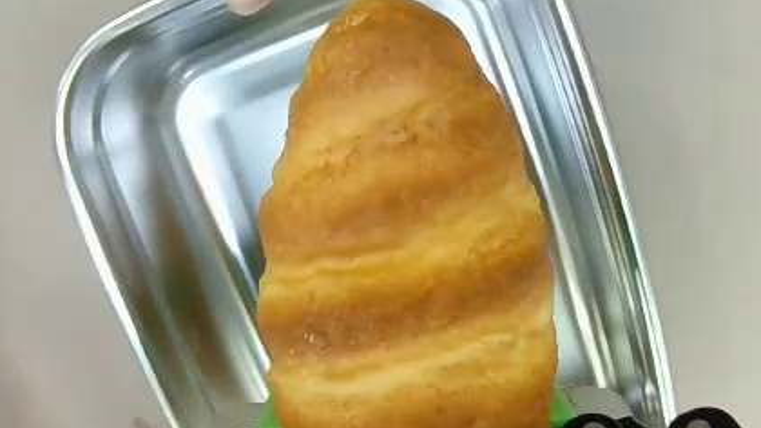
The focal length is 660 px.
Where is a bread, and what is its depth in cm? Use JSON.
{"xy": [406, 282], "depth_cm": 9.9}
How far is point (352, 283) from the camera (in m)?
0.100
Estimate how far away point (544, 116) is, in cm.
18.0
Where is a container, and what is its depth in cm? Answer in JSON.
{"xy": [145, 82], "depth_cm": 17.4}
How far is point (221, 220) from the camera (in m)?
0.205
